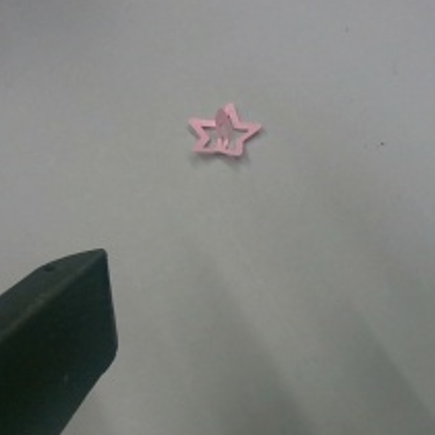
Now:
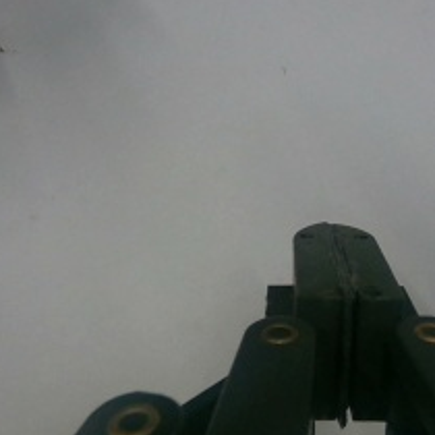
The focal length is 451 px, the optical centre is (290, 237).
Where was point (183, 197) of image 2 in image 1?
[136, 68]
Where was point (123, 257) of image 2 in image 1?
[86, 110]
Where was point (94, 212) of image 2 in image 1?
[61, 79]
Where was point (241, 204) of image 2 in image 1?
[184, 71]
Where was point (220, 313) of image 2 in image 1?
[166, 144]
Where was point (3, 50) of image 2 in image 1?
out of view
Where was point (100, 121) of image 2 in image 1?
[65, 15]
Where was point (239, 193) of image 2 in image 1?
[183, 64]
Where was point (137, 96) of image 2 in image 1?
out of view
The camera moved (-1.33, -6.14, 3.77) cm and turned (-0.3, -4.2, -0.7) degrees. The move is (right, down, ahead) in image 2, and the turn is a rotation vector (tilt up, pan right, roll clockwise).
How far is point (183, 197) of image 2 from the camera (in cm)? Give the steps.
Same point in image 1: (136, 68)
Lens distortion: small
Corrected for the turn = (136, 68) rotated by (0.3, 4.2, 0.7) degrees = (174, 67)
Parallax in y = 67 - 197 = -130 px
Pixels from centre = 67 - 237 = -170 px
Depth = (focal length × move down - pixels from centre × move ahead) / parallax = (451 × (-6.14) - (-170) × 3.77) / (-130) = (-2769.14 - (-640.9)) / (-130) = -2128.24 / (-130) = 16.4 cm
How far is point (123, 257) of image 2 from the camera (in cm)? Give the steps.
Same point in image 1: (86, 110)
Lens distortion: small
Corrected for the turn = (86, 110) rotated by (0.3, 4.2, 0.7) degrees = (126, 109)
Parallax in y = 109 - 257 = -148 px
Pixels from centre = 109 - 237 = -128 px
Depth = (focal length × move down - pixels from centre × move ahead) / parallax = (451 × (-6.14) - (-128) × 3.77) / (-148) = (-2769.14 - (-482.56)) / (-148) = -2286.58 / (-148) = 15.4 cm
